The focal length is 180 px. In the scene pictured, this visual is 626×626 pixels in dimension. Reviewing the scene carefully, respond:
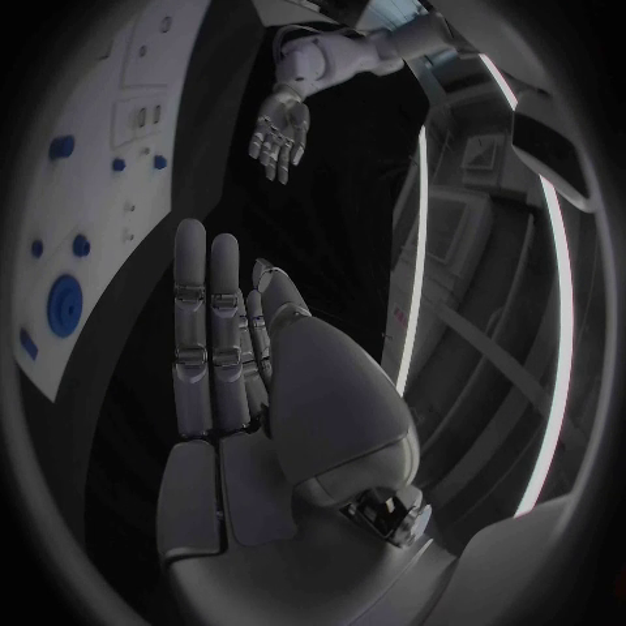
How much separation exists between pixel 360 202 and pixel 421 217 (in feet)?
3.197

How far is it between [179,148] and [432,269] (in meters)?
2.427

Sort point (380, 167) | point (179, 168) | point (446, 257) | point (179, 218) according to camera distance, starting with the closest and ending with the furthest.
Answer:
point (179, 168), point (179, 218), point (380, 167), point (446, 257)

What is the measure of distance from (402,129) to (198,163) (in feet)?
4.632

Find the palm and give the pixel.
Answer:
[256, 489]

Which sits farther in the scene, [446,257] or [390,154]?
[446,257]

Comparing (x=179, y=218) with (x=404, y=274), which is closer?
(x=179, y=218)

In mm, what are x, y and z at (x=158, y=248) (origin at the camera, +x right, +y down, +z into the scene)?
(-342, -117, 305)

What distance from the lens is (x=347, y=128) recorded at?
32.03 inches

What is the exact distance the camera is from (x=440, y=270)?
1.798 metres

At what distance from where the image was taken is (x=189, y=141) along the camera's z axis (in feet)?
0.897

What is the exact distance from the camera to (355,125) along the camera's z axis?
82.8 cm

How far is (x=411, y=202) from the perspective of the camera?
91.97 inches

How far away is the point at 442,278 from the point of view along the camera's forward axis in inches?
68.87

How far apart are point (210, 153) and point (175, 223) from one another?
210 mm

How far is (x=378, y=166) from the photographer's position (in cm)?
95.1

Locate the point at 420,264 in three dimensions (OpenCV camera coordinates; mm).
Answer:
(1038, -358, 1411)

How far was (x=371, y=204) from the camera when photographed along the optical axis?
98.4 centimetres
